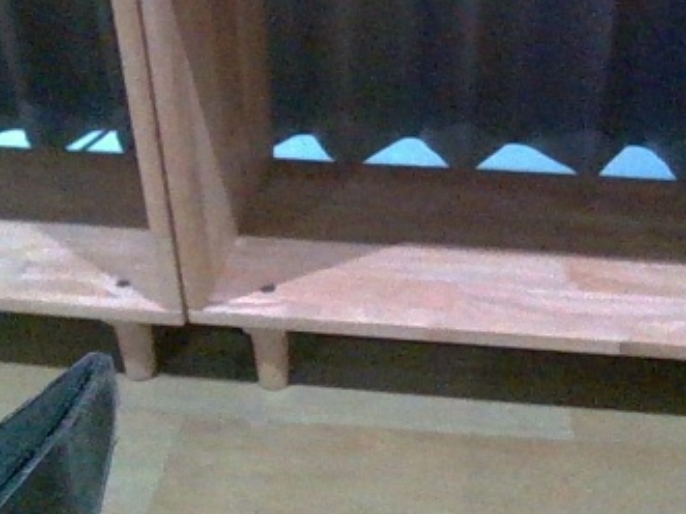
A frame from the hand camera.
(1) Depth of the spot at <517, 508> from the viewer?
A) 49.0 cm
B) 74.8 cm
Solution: B) 74.8 cm
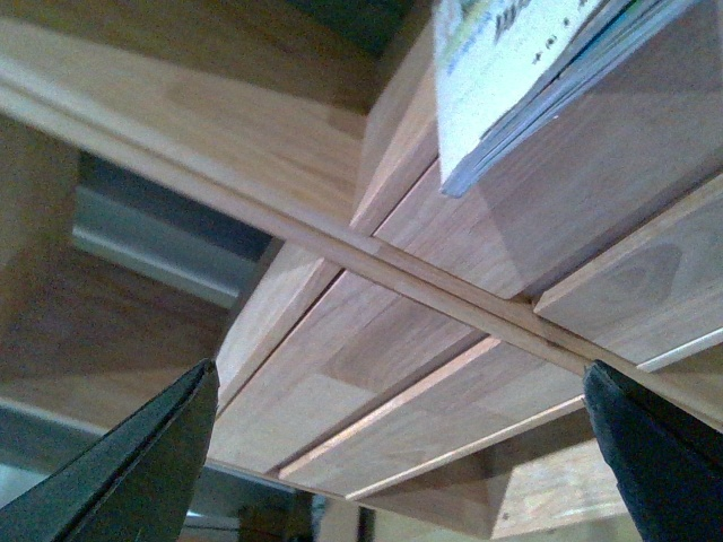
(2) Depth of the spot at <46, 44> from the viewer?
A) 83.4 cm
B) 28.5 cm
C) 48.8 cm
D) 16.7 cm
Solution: B) 28.5 cm
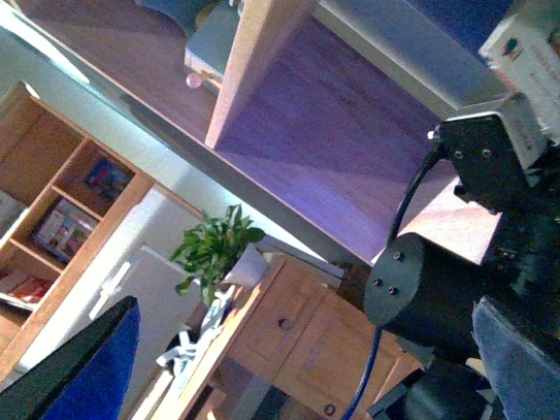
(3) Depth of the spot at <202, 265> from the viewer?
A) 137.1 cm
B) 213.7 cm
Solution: A) 137.1 cm
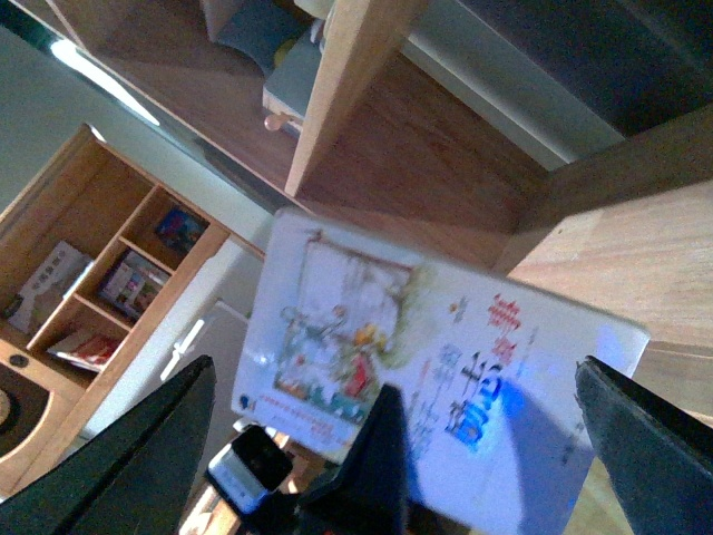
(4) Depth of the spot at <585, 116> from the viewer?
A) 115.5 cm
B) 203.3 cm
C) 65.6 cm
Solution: C) 65.6 cm
